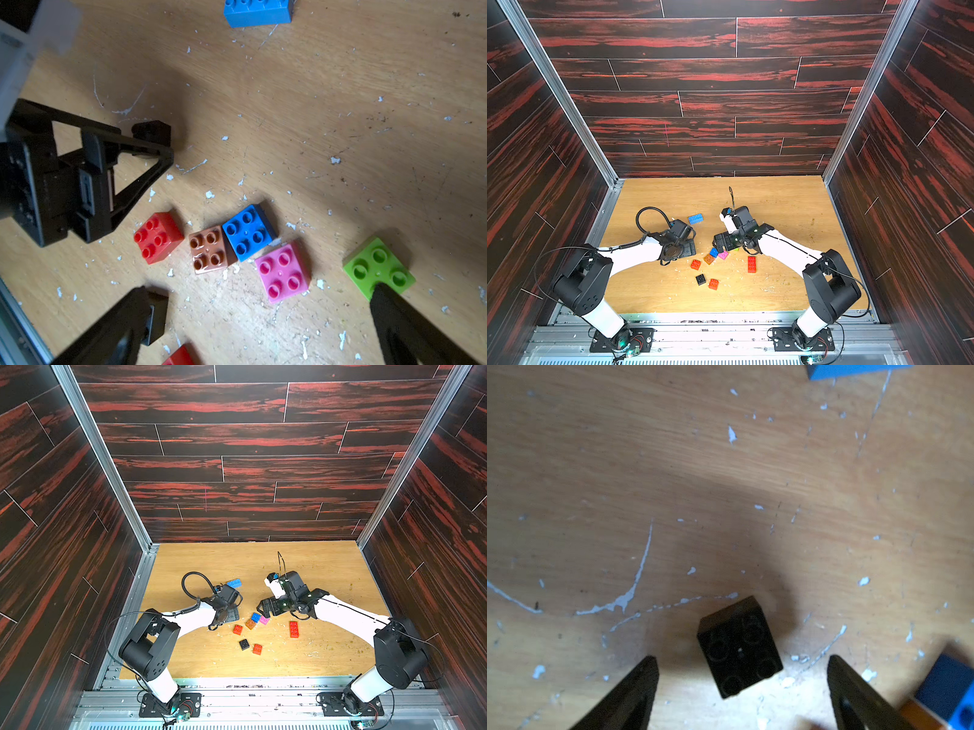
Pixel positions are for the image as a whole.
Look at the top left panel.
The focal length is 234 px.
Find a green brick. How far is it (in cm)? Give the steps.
Position in the image: (375, 267)
Opposite edges: (358, 288), (396, 257)
Size in the image = sqrt((396 - 358)^2 + (288 - 257)^2) = 49 px
Real size: about 3.1 cm
Distance from the camera = focal length * real size / size in the image = 234 * 3.1 / 49 = 14.8 cm
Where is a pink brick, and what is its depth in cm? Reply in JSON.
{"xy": [282, 271], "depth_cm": 17.3}
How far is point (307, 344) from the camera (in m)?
0.18
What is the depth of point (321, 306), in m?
0.18
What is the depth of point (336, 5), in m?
0.21
